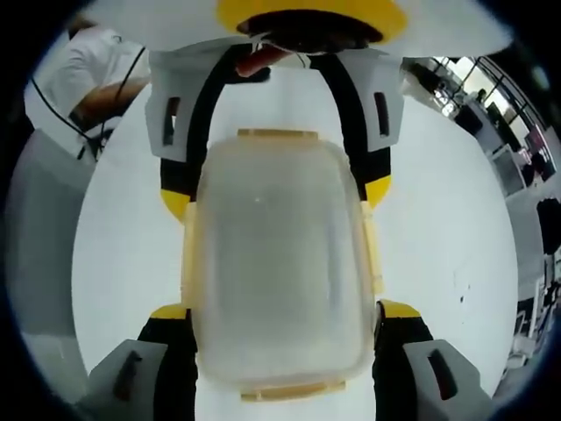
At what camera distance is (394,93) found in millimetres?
60

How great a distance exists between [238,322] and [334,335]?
0.083m

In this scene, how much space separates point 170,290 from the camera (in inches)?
5.69

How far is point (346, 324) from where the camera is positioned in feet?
0.451

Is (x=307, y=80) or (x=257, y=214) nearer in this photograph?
(x=257, y=214)

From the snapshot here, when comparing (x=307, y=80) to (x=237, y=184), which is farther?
(x=307, y=80)

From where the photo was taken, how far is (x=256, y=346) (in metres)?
0.127

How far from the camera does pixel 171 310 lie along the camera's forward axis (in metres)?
0.083

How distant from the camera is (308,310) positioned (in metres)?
0.143

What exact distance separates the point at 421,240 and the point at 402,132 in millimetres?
208

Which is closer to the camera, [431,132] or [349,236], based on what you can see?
[349,236]

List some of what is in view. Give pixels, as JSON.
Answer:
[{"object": "yellow latch", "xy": [278, 134]}]

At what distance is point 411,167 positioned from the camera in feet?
0.778

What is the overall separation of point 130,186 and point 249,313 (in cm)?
21.0

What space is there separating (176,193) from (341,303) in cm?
15.7

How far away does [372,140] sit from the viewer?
0.083m

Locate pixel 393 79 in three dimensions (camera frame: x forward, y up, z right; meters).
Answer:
(0.055, 0.061, 0.049)

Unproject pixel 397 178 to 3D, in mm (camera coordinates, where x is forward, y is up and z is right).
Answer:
(223, 53, 162)
